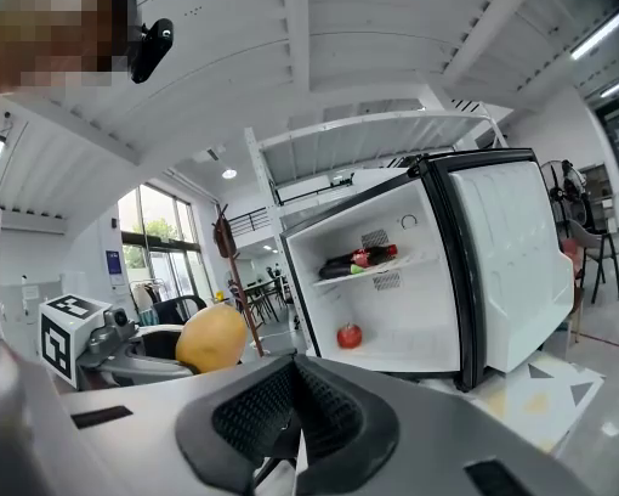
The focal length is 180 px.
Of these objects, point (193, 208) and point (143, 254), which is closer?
point (143, 254)

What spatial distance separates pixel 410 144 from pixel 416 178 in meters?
1.48

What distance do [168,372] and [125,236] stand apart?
455.5 cm

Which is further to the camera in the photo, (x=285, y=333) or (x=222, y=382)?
(x=285, y=333)

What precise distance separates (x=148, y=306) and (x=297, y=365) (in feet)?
13.09

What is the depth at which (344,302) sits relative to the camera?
666 millimetres

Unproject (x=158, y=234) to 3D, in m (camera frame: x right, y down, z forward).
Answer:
(-3.880, -0.435, 3.863)

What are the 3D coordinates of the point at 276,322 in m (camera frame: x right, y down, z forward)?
(-0.599, 1.358, 3.118)

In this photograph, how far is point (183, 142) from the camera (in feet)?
4.91

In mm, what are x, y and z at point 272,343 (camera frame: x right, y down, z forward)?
(-508, 1334, 2324)

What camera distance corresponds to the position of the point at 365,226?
23.72 inches

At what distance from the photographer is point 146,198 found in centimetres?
365.8

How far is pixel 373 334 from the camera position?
1.936 feet

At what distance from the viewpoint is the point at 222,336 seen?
14.2 centimetres

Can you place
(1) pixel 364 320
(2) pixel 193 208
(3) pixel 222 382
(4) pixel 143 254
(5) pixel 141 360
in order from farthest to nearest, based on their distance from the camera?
1. (2) pixel 193 208
2. (4) pixel 143 254
3. (1) pixel 364 320
4. (5) pixel 141 360
5. (3) pixel 222 382

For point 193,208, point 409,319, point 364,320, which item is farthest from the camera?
point 193,208

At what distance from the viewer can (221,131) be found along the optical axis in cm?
154.3

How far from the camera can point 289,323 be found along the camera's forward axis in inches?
109.94

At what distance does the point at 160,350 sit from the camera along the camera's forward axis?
0.16 m

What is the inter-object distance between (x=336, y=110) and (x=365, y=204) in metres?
3.82

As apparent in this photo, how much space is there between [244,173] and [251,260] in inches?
118.17

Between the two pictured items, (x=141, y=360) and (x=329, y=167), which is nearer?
(x=141, y=360)

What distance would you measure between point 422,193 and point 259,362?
0.39 meters
